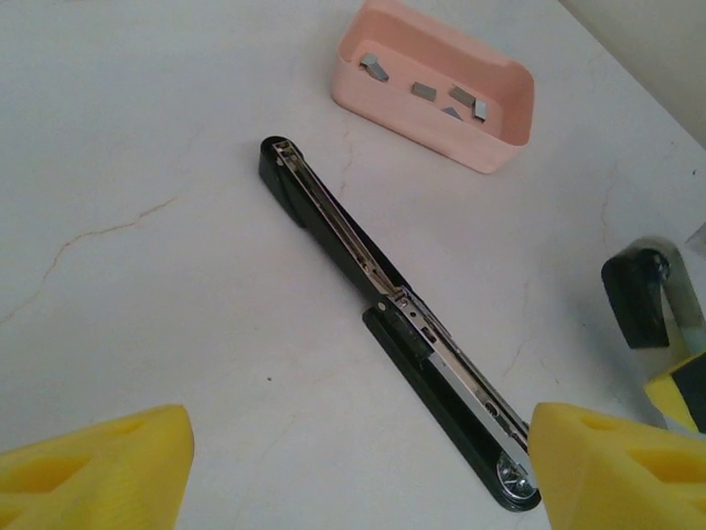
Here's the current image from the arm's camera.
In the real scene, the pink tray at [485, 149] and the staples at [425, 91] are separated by 3.9 inches, point to point.
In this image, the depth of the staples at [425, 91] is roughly 16.6 inches.
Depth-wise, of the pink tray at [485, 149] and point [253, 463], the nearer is point [253, 463].
